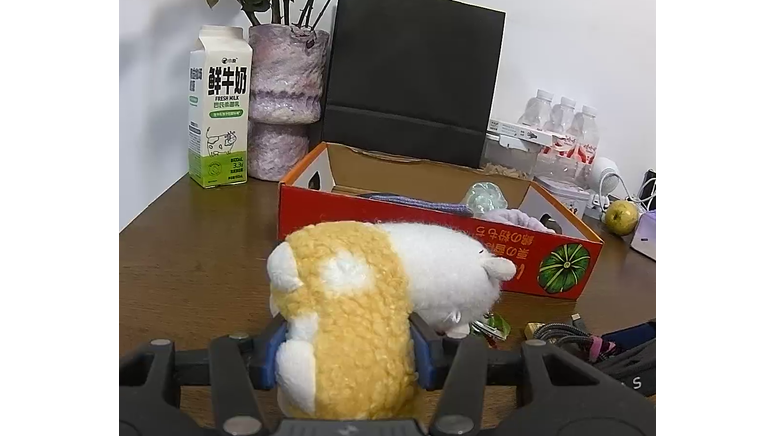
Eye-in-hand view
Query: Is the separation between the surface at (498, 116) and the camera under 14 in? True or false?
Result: false
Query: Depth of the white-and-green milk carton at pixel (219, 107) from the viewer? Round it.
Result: about 17 in
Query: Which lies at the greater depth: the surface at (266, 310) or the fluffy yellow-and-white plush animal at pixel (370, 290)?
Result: the surface at (266, 310)
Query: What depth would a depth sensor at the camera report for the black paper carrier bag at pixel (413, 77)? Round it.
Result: about 20 in
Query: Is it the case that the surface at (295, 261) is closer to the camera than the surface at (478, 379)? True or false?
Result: false
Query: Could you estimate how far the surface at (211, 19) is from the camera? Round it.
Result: about 21 in
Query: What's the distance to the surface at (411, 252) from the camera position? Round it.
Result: about 6 in
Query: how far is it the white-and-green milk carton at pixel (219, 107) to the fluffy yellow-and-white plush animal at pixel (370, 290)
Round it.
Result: about 17 in
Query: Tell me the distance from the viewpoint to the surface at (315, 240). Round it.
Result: about 6 in
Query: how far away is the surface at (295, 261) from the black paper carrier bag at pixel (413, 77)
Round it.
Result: about 18 in
